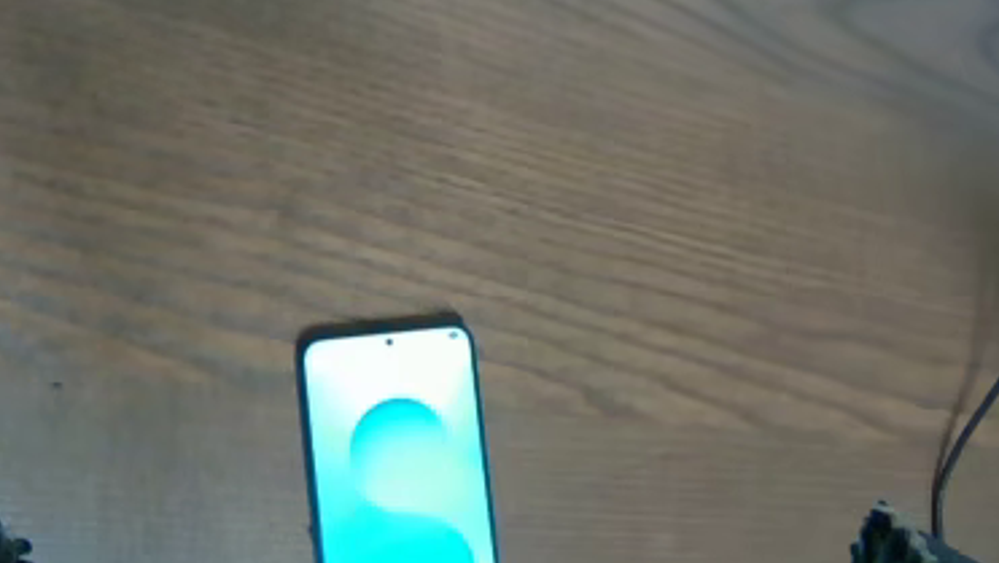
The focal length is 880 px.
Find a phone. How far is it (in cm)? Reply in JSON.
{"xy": [397, 456], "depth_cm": 35.1}
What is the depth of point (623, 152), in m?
0.428
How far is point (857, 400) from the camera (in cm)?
47.1
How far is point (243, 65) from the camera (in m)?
0.355
